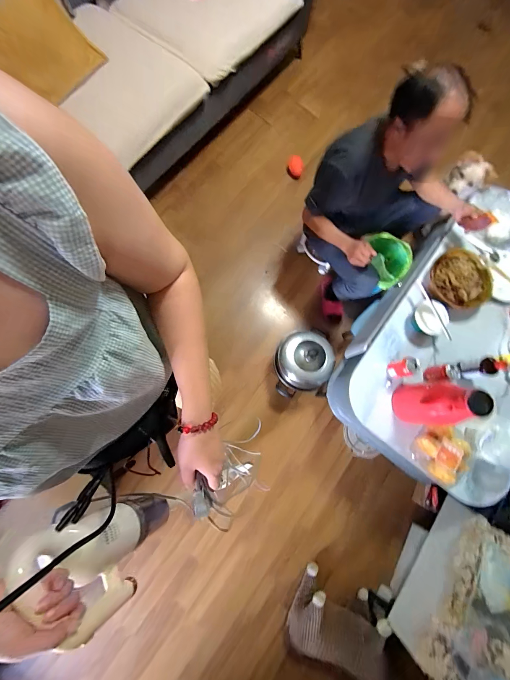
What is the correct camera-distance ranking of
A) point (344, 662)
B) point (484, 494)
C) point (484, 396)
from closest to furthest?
1. point (484, 396)
2. point (484, 494)
3. point (344, 662)

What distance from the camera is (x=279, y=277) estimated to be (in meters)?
1.682

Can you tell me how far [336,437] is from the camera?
1.495 metres

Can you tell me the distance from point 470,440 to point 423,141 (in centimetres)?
102.4

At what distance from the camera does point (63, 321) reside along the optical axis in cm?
23.1

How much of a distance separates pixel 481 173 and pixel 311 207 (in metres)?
0.808

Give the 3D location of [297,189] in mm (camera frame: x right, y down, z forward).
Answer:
(255, -912, 1748)

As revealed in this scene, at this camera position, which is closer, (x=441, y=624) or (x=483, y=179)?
(x=441, y=624)

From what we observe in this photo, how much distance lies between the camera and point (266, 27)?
152.9 cm

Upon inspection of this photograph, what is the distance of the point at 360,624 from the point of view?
1244mm

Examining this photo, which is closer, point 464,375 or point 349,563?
point 464,375

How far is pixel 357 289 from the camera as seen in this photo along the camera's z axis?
1.209 metres

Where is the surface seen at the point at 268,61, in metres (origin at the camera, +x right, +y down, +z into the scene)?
(0.077, -1.577, 1.637)

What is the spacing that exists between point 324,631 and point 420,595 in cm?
45.3

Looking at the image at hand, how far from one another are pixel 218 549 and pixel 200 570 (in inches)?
4.57

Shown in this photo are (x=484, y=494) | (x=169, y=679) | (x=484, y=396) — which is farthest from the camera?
(x=169, y=679)

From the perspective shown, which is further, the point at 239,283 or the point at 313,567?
the point at 239,283

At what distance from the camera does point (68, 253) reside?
0.205m

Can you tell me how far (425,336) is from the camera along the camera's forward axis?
1.134m

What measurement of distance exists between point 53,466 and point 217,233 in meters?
1.592

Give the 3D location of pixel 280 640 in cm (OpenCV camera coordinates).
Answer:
(11.8, 140.3, 134.7)

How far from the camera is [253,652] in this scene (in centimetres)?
134.0

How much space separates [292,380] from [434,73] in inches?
43.39
